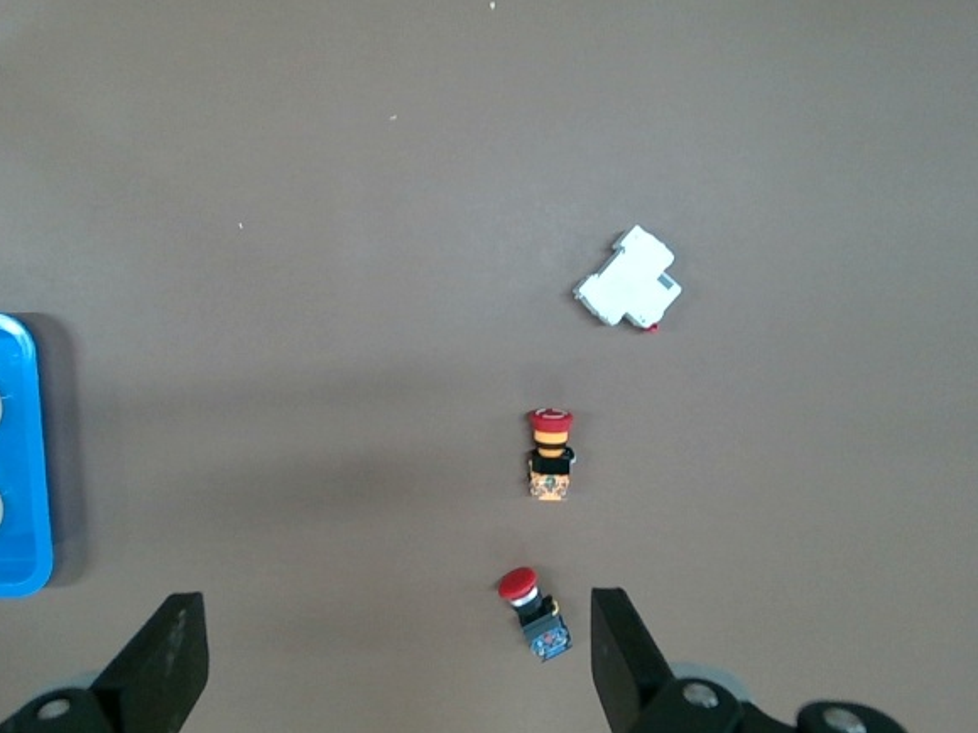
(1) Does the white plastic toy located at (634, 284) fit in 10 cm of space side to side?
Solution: yep
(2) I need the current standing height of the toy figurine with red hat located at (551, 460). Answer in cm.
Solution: 3.0 cm
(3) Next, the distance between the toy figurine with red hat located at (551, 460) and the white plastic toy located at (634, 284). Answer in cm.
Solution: 16.7 cm
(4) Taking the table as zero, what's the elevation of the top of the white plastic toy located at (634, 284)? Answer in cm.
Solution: 3.3 cm
